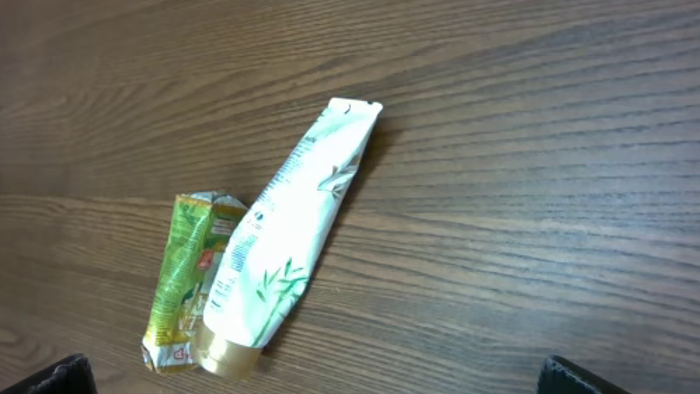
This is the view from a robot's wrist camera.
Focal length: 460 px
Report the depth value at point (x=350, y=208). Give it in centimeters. It's about 33.0 centimeters away.
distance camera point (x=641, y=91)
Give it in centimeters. Estimated at 26.7 centimeters.
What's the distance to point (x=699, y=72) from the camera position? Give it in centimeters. About 25.8 centimeters from the camera.
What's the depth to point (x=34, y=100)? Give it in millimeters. It's about 549 millimeters away.
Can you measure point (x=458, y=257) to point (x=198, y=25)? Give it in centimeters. Best guess: 33.0 centimeters.
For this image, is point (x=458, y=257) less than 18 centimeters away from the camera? no
